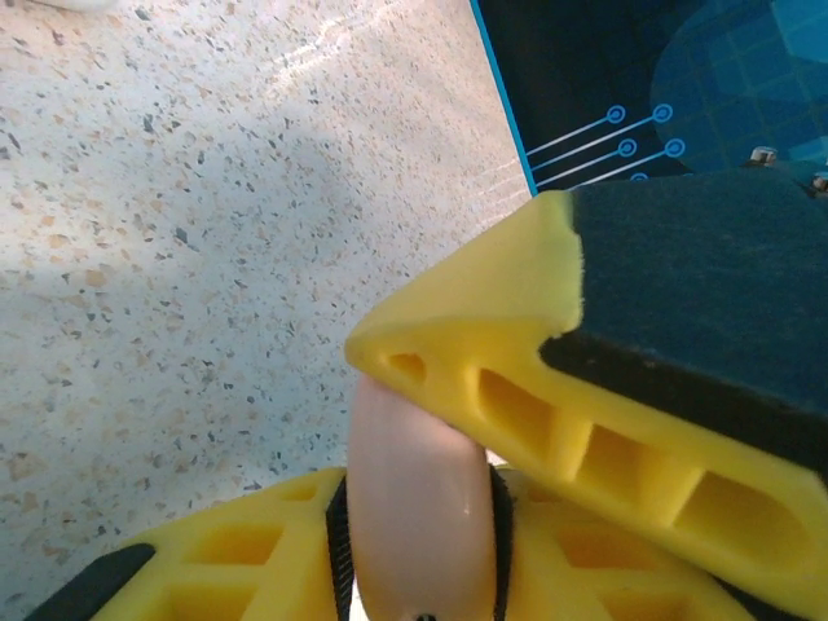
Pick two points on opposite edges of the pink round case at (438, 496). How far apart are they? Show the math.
Physical span ≈ 1.9 cm
Edges: (348, 496), (490, 496)
Span in the image = 490 - 348 = 142 px
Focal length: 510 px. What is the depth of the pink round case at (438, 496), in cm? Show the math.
Distance = focal length · physical span / span in the image = 510 · 1.9 / 142 = 6.8 cm
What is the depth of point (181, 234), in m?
0.133
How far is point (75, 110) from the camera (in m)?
0.118
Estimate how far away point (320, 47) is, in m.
0.223
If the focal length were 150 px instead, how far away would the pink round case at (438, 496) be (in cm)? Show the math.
Distance = focal length · physical span / span in the image = 150 · 1.9 / 142 = 2.0 cm
